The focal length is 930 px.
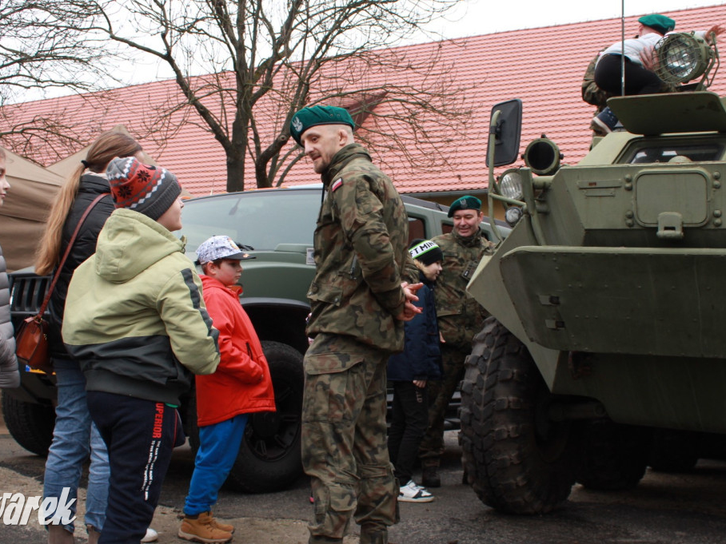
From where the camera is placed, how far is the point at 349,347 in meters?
3.63

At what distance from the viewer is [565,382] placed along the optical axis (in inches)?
176

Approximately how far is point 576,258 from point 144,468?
6.25 feet

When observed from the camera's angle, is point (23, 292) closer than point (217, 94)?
Yes

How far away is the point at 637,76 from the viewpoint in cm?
516

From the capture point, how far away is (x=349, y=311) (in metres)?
3.62

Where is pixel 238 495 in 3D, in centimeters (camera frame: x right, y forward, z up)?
(-70, 526, -126)

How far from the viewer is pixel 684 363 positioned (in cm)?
409

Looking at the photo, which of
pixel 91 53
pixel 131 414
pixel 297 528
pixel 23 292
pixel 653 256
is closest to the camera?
pixel 131 414

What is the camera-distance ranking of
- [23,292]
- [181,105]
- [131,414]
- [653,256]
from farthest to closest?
[181,105], [23,292], [653,256], [131,414]

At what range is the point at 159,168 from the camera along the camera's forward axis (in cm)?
339

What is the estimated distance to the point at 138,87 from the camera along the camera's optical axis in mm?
24008

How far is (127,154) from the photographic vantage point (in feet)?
13.2

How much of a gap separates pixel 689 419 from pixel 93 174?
2893 mm

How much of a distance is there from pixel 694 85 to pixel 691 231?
1857 millimetres

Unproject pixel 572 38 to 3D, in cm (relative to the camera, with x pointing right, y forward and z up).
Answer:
(443, 1970, 493)

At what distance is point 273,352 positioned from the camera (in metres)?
5.34

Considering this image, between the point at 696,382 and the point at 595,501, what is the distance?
4.92ft

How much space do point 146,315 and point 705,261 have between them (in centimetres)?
209

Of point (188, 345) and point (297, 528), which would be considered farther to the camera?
point (297, 528)

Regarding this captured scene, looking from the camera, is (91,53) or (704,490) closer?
(704,490)

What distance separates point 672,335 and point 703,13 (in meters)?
17.5

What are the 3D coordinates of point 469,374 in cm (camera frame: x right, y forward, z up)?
(55, 478, -52)
